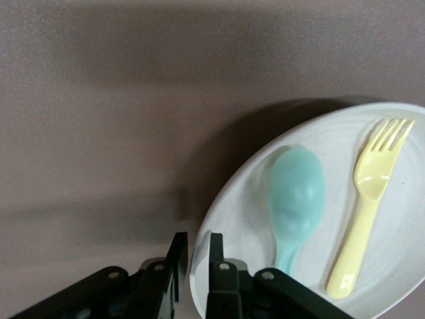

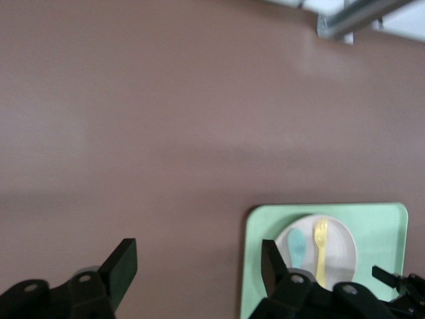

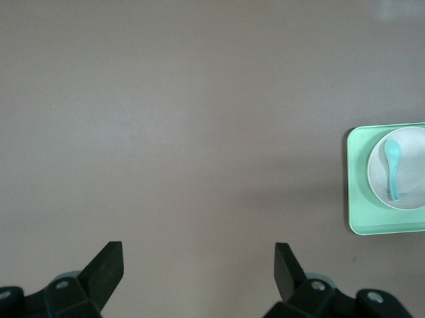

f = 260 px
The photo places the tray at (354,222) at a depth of 24.6 inches.
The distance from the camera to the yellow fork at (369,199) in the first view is 7.0 inches.
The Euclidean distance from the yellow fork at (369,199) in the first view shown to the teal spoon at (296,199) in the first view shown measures 2.7 inches.
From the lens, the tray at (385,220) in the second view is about 21.7 inches away.
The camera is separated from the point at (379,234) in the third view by 24.8 inches.
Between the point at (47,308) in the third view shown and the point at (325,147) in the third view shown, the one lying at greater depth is the point at (325,147) in the third view shown.
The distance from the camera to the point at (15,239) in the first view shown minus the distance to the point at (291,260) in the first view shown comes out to -1.5 inches.
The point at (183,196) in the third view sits 24.6 inches from the camera.
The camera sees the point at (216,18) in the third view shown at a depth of 23.7 inches.
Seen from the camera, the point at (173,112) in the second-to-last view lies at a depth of 16.2 inches.
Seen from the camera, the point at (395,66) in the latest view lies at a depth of 23.9 inches.
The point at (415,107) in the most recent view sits 24.1 inches from the camera.
